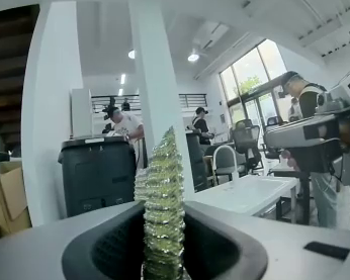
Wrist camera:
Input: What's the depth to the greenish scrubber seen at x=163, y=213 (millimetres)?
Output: 87
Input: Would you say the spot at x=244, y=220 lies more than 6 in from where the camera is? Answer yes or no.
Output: No.
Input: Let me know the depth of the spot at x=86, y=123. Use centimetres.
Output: 197.8
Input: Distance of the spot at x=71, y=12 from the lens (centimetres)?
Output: 171.7
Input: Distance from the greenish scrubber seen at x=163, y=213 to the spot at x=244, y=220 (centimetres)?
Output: 4.5
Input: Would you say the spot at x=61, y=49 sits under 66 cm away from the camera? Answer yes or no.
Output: No.
